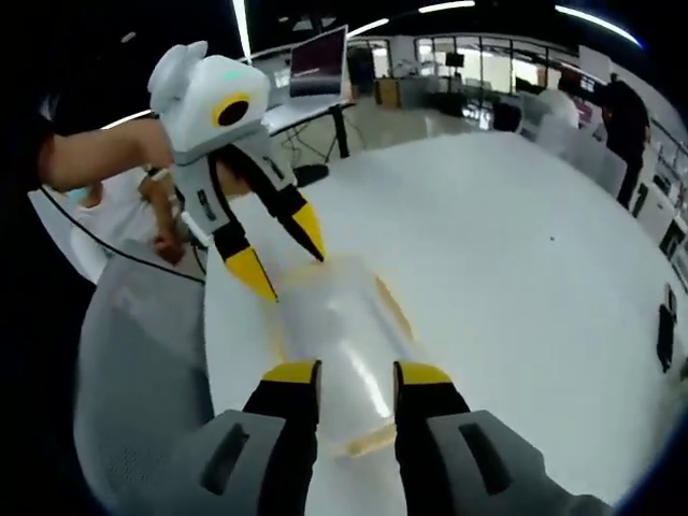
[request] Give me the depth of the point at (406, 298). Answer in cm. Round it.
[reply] I'd say 27 centimetres.
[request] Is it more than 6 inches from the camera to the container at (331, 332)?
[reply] Yes.
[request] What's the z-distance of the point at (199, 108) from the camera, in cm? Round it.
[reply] Approximately 8 centimetres.
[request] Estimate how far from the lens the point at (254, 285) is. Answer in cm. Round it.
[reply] About 15 centimetres.
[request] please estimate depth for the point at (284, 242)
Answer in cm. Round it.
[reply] 37 centimetres from the camera.
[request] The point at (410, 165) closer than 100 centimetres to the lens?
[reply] Yes.
